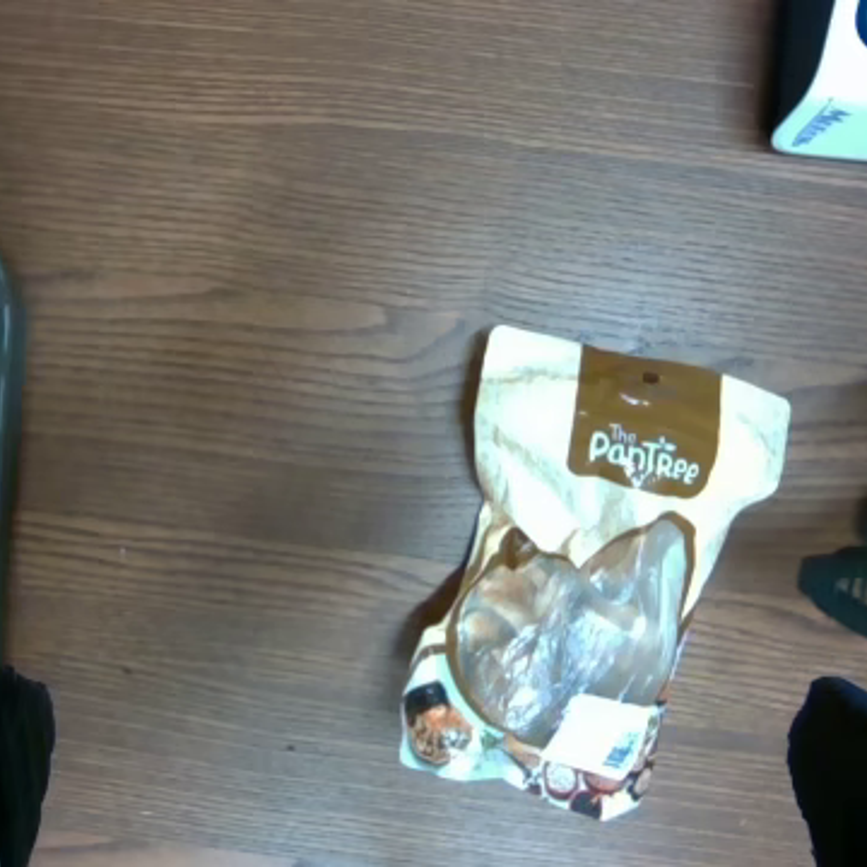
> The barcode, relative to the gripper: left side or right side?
right
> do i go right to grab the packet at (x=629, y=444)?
yes
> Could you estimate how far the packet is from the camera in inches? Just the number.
13.9
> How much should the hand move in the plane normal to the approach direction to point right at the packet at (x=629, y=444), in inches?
right by 3.9 and down by 3.4
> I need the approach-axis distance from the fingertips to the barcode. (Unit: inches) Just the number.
7.7
